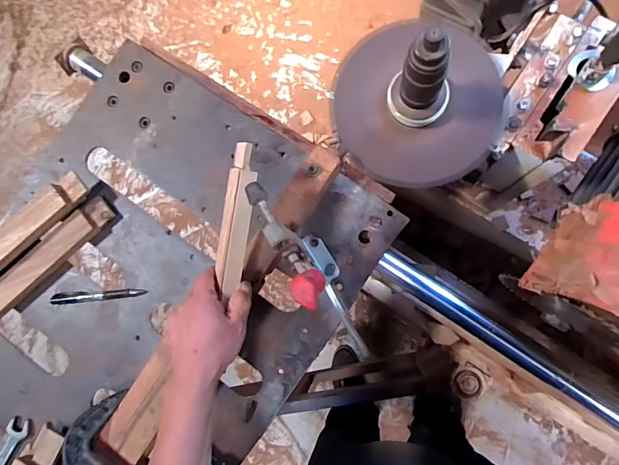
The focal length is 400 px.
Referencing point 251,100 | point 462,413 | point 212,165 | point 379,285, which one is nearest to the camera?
point 212,165

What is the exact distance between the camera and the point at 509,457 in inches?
46.60

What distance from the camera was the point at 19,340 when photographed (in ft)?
4.48

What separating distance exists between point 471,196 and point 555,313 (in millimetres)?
327

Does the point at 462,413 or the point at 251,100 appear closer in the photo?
the point at 462,413

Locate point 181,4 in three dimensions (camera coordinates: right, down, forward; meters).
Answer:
(-0.479, -0.856, 1.548)

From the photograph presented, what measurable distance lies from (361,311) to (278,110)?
0.75 meters

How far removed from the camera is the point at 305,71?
4.752ft

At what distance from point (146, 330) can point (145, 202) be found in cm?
95.1

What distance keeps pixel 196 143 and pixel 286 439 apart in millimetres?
1039

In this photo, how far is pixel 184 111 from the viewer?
60.6 centimetres

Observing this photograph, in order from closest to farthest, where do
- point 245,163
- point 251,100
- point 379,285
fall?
point 245,163
point 379,285
point 251,100

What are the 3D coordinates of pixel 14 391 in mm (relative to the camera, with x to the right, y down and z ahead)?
(-426, 230, 586)

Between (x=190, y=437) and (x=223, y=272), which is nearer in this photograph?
(x=190, y=437)

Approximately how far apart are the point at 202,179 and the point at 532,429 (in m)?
1.23

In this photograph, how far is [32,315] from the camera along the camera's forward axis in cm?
60.3

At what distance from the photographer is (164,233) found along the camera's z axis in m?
0.60

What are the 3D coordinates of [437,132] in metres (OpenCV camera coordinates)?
(0.176, -0.138, 0.557)

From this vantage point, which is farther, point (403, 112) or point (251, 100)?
point (251, 100)

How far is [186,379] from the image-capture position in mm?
423

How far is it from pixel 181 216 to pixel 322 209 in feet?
3.23

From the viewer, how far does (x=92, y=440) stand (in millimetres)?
507

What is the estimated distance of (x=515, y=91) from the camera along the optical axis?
0.55 meters
